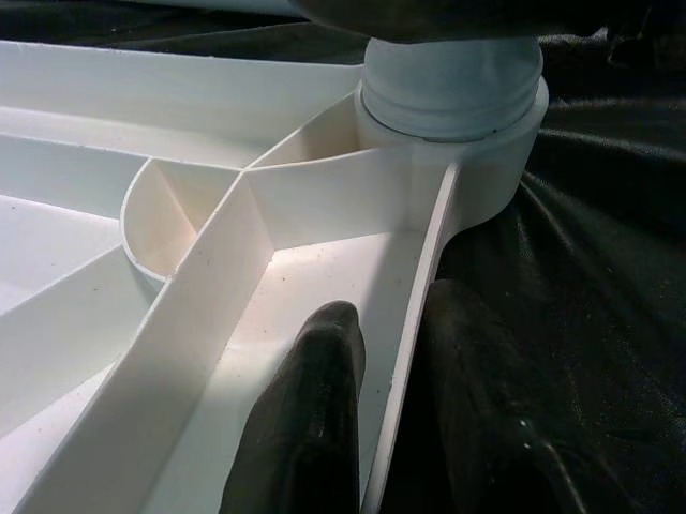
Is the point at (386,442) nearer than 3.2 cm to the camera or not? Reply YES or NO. NO
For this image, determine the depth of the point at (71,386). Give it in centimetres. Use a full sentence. The camera sees the point at (71,386) at a depth of 12.4 cm.
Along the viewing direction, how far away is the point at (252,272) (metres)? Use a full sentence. Relative to the camera, the point at (252,272) sits at a depth of 0.138 m.
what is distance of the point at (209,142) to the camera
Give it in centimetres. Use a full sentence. Along the camera's viewing axis, the point at (209,142) is 19.3 cm out.
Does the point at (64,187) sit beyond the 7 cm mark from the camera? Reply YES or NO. YES
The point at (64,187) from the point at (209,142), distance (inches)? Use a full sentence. As the crow flies, the point at (64,187) to the point at (209,142) is 2.3 in.
